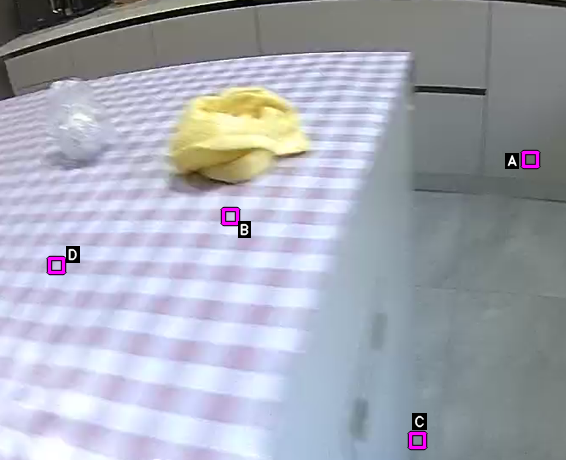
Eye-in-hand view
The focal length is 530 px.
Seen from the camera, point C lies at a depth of 1.103 m.
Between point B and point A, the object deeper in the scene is point A.
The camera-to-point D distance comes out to 0.343 m.
